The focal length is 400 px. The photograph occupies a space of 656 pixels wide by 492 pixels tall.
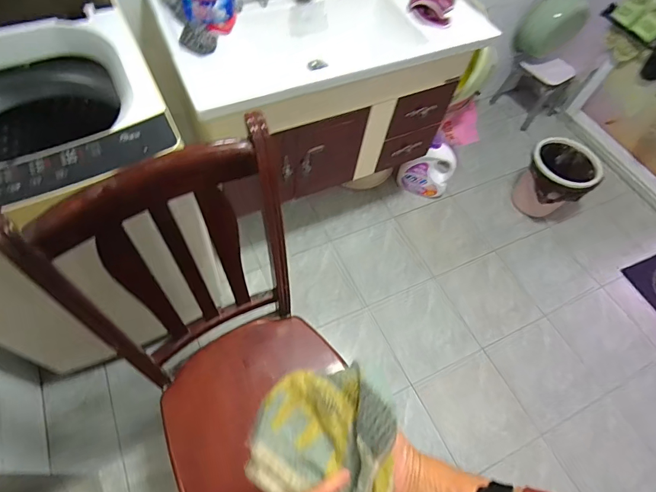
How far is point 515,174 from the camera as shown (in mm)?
1856

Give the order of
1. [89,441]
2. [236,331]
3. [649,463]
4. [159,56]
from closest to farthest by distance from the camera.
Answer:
[236,331] < [159,56] < [89,441] < [649,463]

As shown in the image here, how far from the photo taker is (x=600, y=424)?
56.12 inches

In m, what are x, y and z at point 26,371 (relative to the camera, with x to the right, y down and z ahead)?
(-0.896, 0.371, 1.143)

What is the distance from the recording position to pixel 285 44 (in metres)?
1.125

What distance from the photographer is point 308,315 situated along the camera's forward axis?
144.4cm

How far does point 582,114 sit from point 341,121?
5.495 feet

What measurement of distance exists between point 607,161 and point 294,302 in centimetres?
169.2

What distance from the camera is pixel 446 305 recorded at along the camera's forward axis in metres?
1.581

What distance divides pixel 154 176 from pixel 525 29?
2043 millimetres

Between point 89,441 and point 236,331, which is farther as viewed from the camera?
point 89,441

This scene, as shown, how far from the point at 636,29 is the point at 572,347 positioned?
1.419 meters

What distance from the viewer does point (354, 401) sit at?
44.8 cm

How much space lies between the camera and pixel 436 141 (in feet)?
5.284

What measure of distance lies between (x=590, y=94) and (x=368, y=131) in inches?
63.39

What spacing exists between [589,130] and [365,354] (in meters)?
1.739

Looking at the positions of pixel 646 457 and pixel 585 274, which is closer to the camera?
pixel 646 457

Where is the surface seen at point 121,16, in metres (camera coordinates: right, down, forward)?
(-0.442, -0.489, 0.804)

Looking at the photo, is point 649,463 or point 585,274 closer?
point 649,463

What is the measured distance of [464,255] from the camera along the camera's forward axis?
169.9 cm

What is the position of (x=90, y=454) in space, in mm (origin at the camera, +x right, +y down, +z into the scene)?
(-715, 624, 1179)

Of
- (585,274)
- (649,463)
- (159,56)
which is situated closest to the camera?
(159,56)

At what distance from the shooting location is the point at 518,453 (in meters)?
1.331
